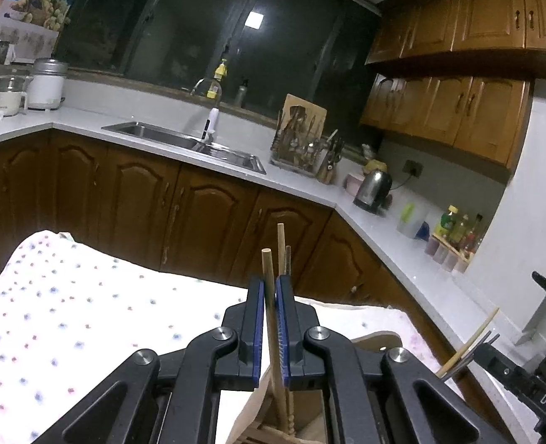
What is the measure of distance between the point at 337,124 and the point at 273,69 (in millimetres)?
597

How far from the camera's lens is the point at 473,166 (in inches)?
37.79

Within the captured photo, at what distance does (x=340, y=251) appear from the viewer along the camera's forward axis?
1059mm

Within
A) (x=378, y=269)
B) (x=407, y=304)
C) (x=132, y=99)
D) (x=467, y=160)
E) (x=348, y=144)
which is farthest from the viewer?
(x=348, y=144)

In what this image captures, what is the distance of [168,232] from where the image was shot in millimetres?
1093

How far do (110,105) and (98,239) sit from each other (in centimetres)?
87.3

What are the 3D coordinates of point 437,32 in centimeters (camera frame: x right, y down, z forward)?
(83.0, -94.4, 81.9)

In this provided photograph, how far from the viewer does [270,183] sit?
1.088 m

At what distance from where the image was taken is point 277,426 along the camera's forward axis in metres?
0.111

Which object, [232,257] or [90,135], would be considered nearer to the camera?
[90,135]

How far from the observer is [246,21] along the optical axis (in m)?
1.354

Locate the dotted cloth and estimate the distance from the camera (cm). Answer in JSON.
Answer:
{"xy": [70, 308], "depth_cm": 23.2}

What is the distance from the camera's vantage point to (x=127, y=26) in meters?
1.192

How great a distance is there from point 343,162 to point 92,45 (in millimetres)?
2030

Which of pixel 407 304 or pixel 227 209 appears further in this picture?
pixel 227 209

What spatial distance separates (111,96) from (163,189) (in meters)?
0.884

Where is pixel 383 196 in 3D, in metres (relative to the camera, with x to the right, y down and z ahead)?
(0.570, -0.132, 1.237)

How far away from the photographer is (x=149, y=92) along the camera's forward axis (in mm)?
1300

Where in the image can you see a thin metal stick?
[288,260]
